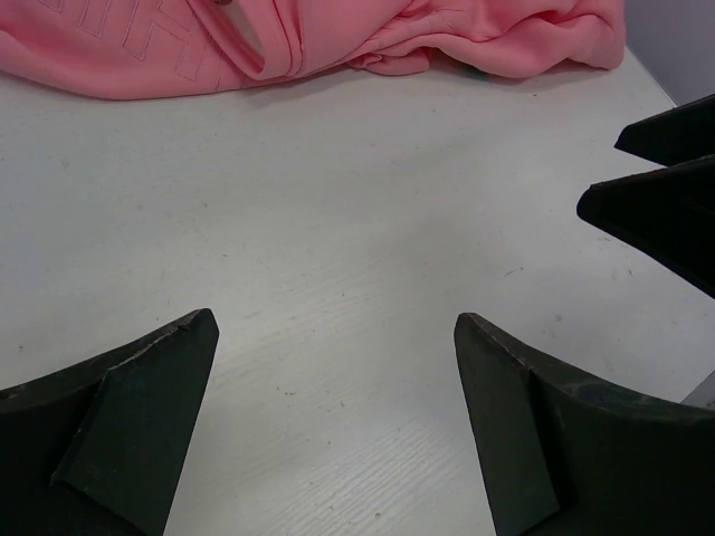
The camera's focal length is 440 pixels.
[request] Compute the depth of point [153, 267] in camera coordinates.
[A] 445 millimetres
[B] 269 millimetres
[reply] [B] 269 millimetres
[request] Point [554, 214] and point [261, 131]: which one is nearer to the camera?
[A] point [554, 214]
[B] point [261, 131]
[reply] [B] point [261, 131]
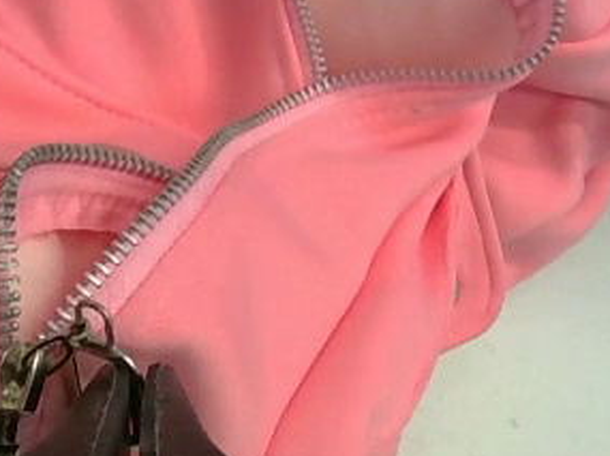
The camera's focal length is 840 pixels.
[request] Compute the depth of point [461, 315] in camera coordinates.
[A] 1353 millimetres
[B] 316 millimetres
[C] 152 millimetres
[D] 654 millimetres
[reply] [B] 316 millimetres
[request] Point [525, 65] and point [493, 285]: which one is nearer to the camera?
[A] point [493, 285]
[B] point [525, 65]
[reply] [B] point [525, 65]
